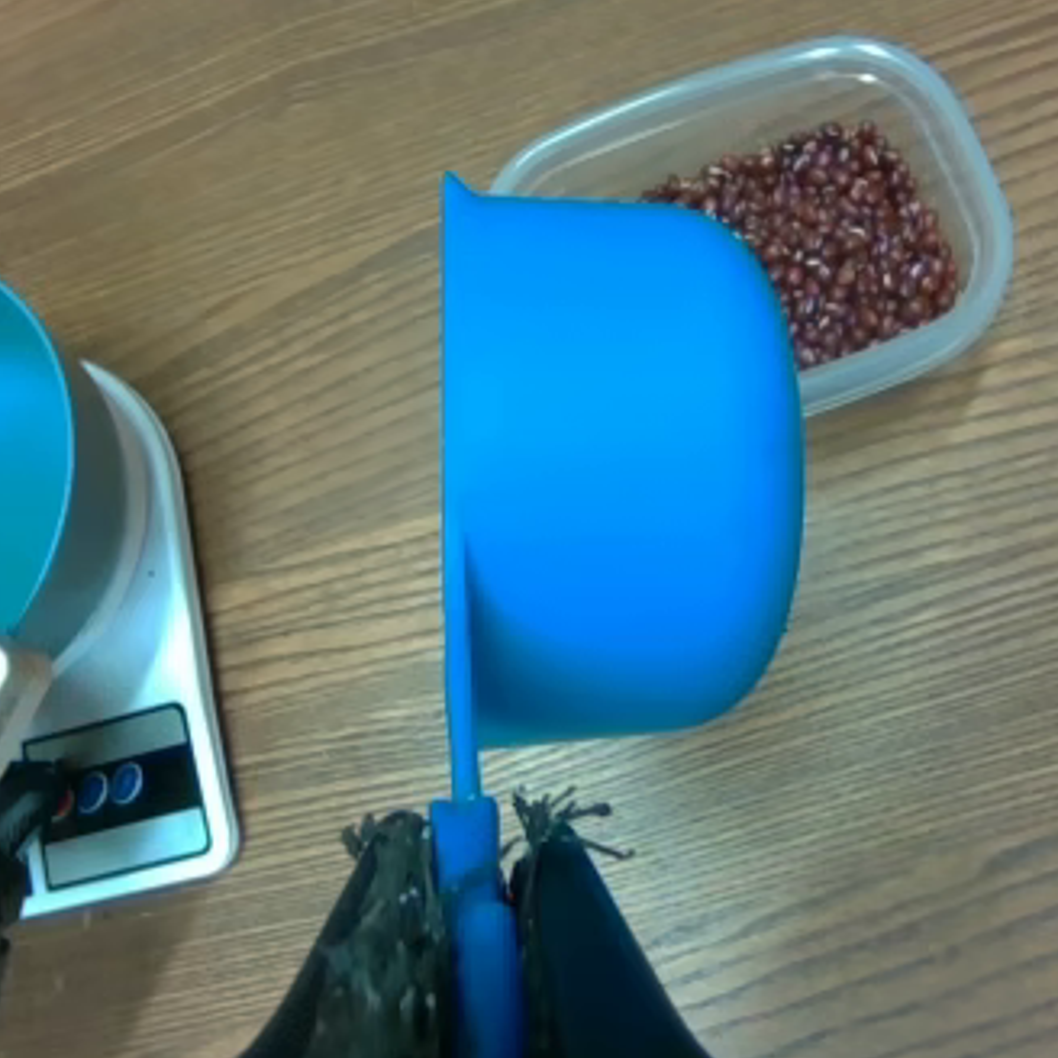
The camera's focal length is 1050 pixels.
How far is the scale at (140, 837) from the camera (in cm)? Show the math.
Physical size ≈ 19.2 cm
Opposite edges: (130, 388), (130, 895)
Size in the image = 895 - 388 = 507 px
Depth = focal length · physical size / size in the image = 1050 · 19.2 / 507 = 39.8 cm
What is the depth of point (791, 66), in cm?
33.8
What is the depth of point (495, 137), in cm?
43.9
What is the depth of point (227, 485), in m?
0.424
